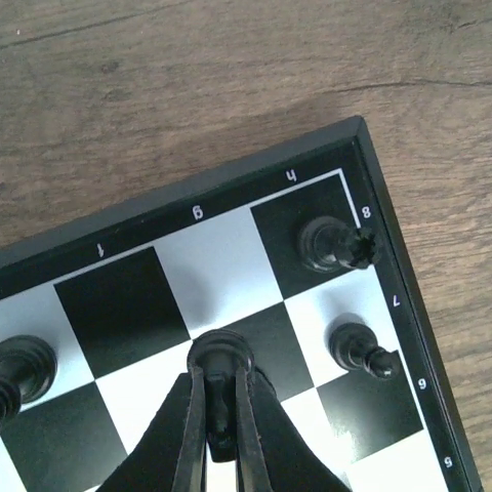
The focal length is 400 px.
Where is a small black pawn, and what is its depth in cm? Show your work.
Location: (355, 349)
Endpoints: (347, 370), (376, 341)
Apparent size = √((376 - 347)² + (370 - 341)²) = 41 px
Real size ≈ 1.3 cm
Distance = focal length · real size / apparent size = 400 · 1.3 / 41 = 12.7 cm
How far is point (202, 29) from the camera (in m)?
0.136
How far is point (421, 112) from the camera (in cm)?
14.9
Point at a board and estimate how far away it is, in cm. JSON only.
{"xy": [120, 286], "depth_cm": 12.1}
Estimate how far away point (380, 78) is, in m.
0.146
